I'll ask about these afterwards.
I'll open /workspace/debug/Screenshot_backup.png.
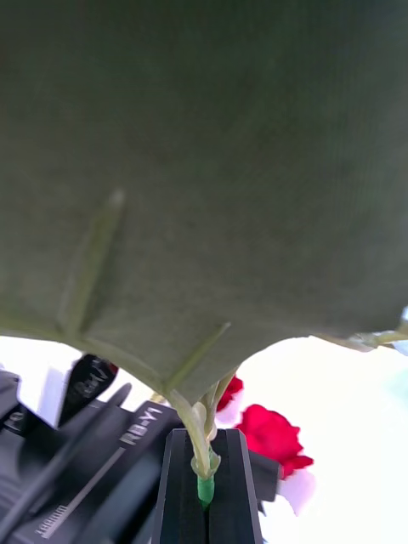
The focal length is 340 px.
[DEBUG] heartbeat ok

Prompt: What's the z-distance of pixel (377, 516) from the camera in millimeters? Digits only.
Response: 289

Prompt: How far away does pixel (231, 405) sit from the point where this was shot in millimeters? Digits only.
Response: 432

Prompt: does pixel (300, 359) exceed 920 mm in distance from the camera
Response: nope

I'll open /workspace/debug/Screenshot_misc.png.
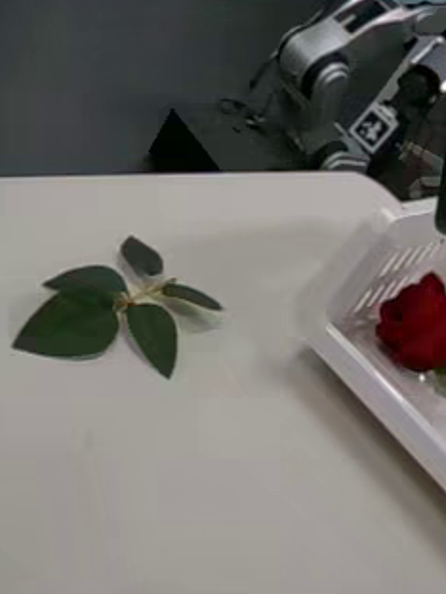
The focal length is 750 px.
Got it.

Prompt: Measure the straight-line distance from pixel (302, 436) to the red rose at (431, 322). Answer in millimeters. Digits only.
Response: 157

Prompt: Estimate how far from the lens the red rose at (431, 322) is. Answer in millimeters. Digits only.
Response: 576

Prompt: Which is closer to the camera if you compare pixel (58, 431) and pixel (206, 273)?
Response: pixel (58, 431)

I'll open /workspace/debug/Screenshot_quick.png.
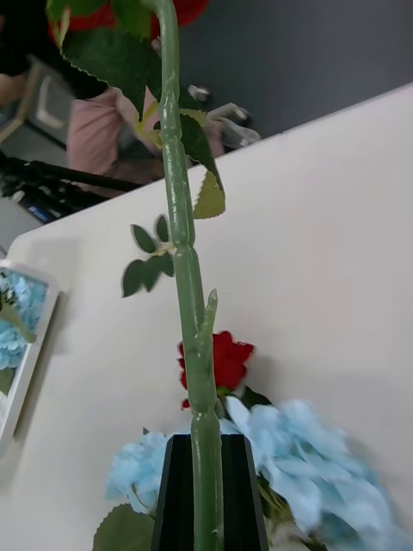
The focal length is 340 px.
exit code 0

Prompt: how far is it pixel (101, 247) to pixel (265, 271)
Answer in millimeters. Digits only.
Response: 386

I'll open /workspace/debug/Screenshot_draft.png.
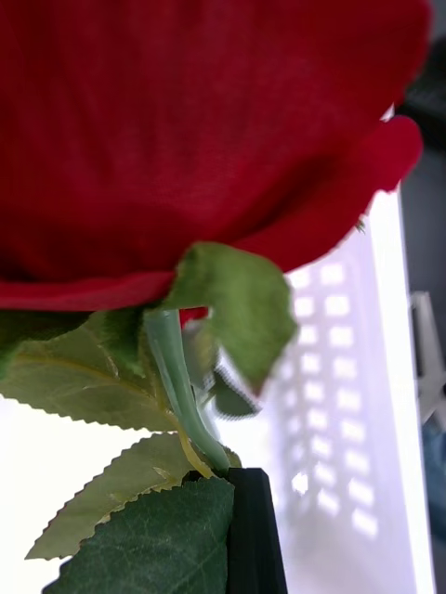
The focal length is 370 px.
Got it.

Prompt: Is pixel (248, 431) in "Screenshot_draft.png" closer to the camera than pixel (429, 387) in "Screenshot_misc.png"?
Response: yep

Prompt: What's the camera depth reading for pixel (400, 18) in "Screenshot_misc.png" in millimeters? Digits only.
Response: 1898

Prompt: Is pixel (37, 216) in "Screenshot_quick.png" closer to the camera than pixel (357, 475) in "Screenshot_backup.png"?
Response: nope

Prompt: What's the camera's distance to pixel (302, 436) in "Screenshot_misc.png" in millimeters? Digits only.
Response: 490

